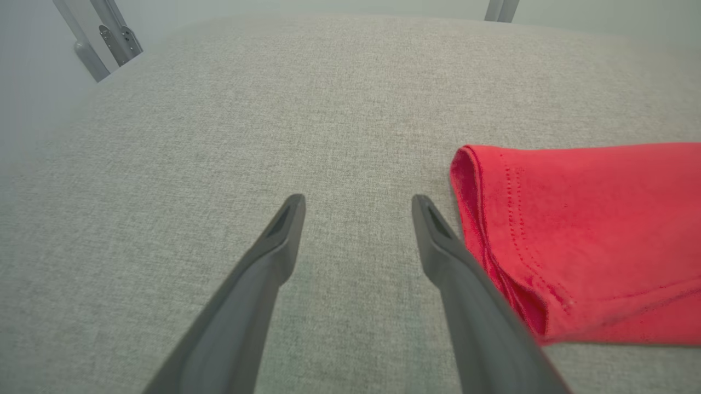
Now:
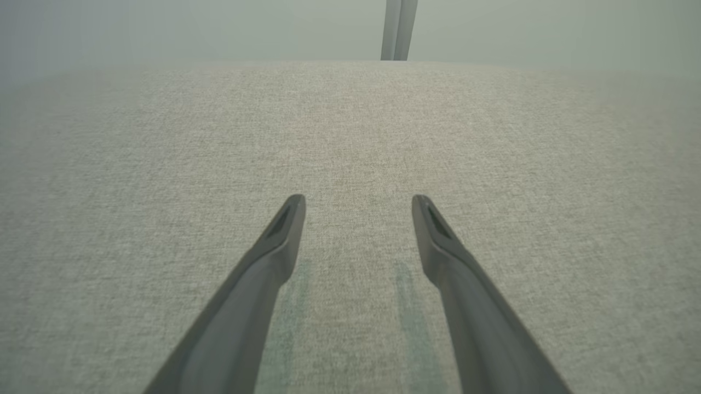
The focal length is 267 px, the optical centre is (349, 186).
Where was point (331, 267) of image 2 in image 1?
[491, 136]
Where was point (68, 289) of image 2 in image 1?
[316, 126]
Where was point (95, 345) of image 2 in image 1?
[343, 153]
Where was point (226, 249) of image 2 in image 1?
[415, 118]
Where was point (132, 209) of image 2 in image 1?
[342, 91]
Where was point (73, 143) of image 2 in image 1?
[280, 53]
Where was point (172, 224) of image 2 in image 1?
[373, 101]
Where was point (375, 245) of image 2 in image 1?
[523, 129]
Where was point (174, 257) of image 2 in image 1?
[381, 118]
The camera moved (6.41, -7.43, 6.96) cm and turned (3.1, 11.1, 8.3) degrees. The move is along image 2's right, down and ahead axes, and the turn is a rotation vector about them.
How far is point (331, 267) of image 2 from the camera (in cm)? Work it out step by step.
In image 1: (491, 136)
Lens distortion: small
With the camera's turn undone = (491, 136) rotated by (-3.1, -11.1, -8.3) degrees = (423, 139)
Disparity in y = 139 - 267 = -128 px
Pixels from centre = 139 - 186 = -47 px
Depth = (focal length · move down - pixels from centre · move ahead) / disparity = (267 · (-7.43) - (-47) · 6.96) / (-128) = (-1983.81 - (-327.12)) / (-128) = -1656.69 / (-128) = 12.9 cm
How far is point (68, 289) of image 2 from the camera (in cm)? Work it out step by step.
In image 1: (316, 126)
Lens distortion: too large to triangulate
Depth ≈ 11.5 cm
